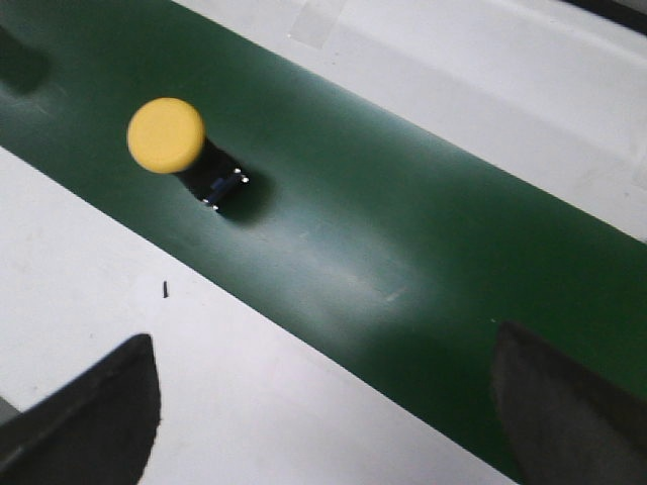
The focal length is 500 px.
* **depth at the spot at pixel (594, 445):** 3.0 inches.
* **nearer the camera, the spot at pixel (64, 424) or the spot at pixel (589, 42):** The spot at pixel (64, 424).
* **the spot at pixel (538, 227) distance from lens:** 11.2 inches.
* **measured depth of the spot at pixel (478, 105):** 14.8 inches.
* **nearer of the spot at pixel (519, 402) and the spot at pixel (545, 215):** The spot at pixel (519, 402).
